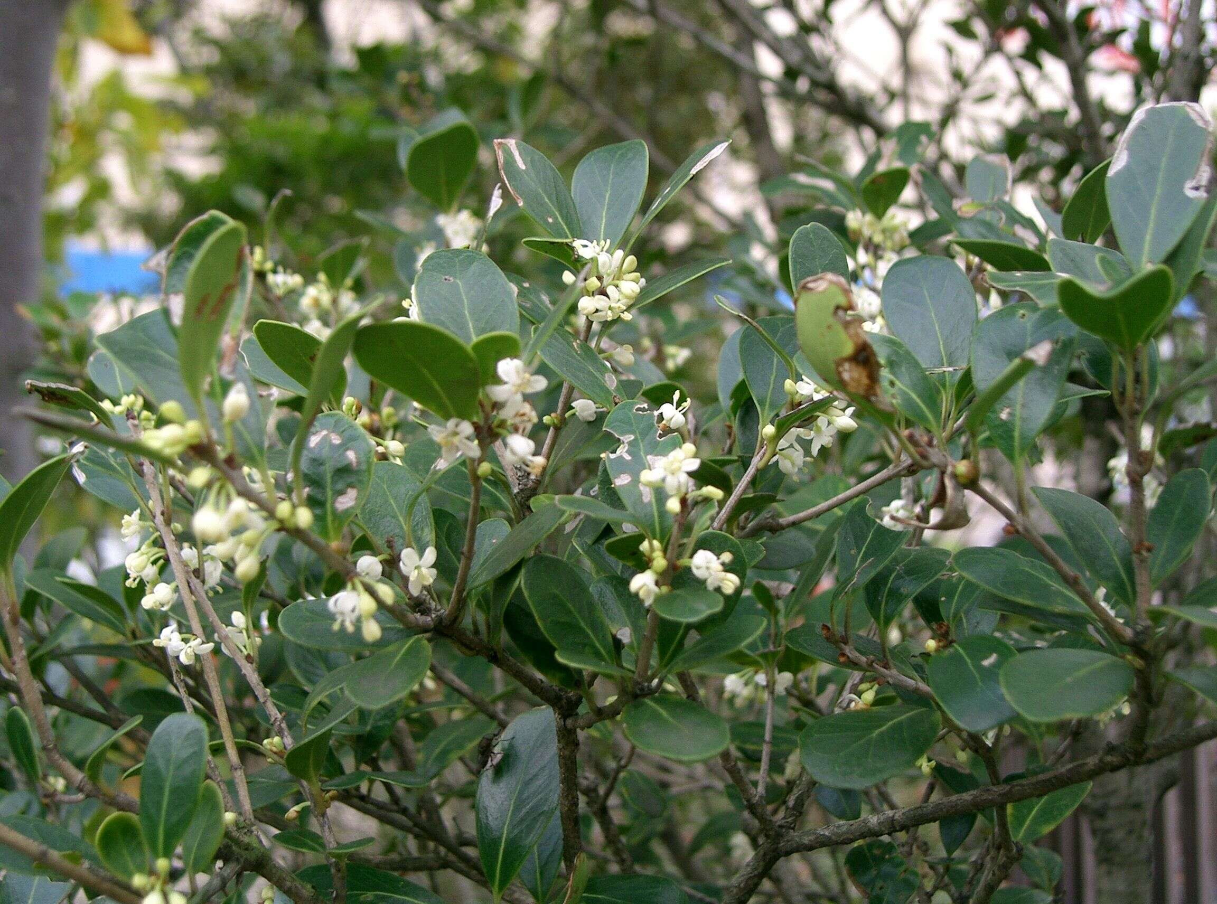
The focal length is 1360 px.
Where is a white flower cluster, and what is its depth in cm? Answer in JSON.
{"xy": [811, 433], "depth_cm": 42.8}
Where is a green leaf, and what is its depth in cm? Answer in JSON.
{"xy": [209, 304], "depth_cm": 32.5}
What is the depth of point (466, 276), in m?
0.384
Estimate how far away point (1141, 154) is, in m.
0.378
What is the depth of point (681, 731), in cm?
36.6
